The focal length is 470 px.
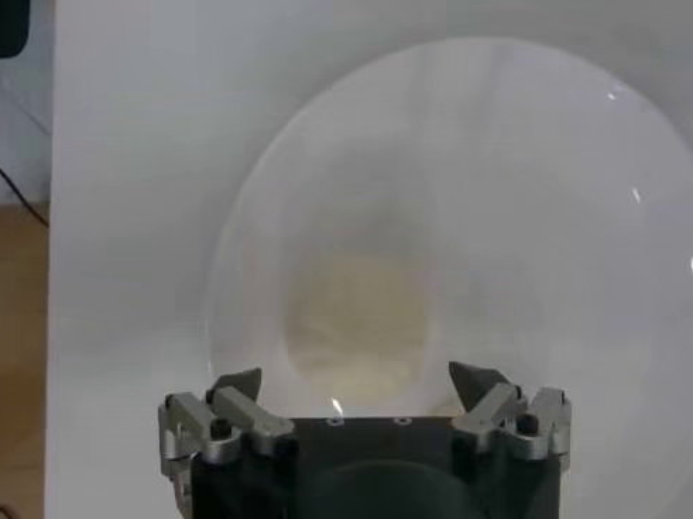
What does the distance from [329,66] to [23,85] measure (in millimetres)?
682

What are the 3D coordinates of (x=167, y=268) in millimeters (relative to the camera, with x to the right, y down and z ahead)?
(-100, 5, 256)

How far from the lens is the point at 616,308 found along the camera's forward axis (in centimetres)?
29.5

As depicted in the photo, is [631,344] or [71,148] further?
[631,344]

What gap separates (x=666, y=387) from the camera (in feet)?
1.00

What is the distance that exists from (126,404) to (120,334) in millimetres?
39

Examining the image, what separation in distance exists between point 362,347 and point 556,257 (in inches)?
5.20

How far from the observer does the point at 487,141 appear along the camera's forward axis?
0.27m

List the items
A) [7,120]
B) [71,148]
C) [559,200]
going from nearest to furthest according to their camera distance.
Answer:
1. [71,148]
2. [559,200]
3. [7,120]

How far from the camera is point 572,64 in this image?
0.26 m

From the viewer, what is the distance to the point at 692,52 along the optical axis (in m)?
0.30

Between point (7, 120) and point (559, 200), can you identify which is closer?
point (559, 200)

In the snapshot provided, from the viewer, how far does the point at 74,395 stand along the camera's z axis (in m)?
0.25

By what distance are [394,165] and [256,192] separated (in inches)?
3.08

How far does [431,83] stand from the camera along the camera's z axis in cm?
25.4

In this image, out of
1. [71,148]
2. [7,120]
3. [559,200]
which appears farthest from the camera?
[7,120]

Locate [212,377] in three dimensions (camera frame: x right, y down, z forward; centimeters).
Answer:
(-7.5, 6.6, 25.8)

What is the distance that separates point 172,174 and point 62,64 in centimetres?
8.0

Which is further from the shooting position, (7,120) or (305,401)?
(7,120)

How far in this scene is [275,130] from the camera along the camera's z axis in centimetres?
26.3

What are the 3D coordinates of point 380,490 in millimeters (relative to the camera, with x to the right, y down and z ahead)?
(9, 64, 128)

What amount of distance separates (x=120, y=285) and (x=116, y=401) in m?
0.07

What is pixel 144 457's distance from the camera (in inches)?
10.16
